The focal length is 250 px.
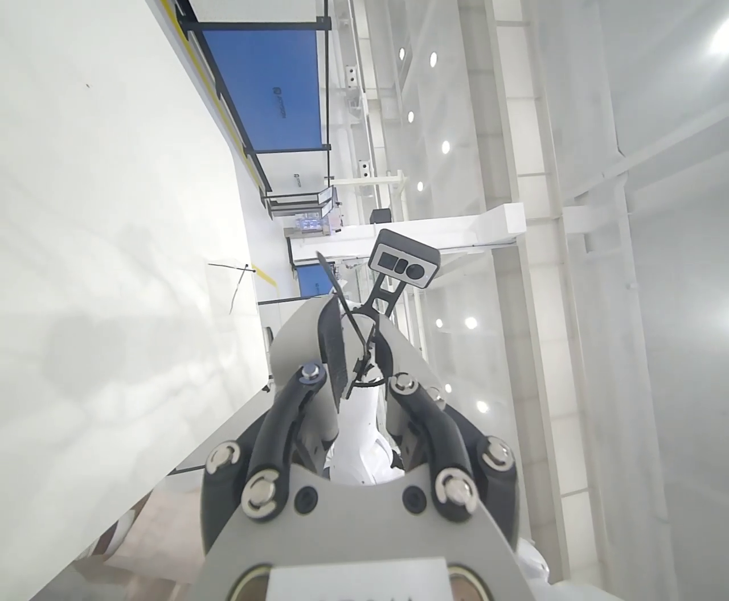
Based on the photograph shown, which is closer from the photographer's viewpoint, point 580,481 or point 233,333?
point 233,333

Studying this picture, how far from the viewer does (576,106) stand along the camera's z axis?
91.59 inches

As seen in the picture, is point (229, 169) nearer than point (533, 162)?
Yes

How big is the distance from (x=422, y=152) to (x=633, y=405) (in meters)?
3.955

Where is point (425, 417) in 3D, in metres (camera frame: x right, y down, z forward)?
(0.021, 0.034, 0.074)

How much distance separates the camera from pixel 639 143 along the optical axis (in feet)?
6.493

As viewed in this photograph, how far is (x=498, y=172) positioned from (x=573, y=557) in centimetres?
401.8

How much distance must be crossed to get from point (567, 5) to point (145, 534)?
14.212 ft

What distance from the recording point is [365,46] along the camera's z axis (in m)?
4.203

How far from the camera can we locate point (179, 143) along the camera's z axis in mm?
375

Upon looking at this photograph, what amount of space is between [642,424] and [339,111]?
5.290 m

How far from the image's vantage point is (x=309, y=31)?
1.414 metres

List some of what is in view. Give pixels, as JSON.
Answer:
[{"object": "thin black zip tie", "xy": [340, 297]}]

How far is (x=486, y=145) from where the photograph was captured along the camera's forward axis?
299.3 cm

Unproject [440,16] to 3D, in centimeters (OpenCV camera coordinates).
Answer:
(109.6, -364.1, 322.5)

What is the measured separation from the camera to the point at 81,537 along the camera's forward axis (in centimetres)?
17.3

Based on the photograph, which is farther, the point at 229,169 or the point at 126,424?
the point at 229,169

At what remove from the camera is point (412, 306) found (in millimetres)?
5036
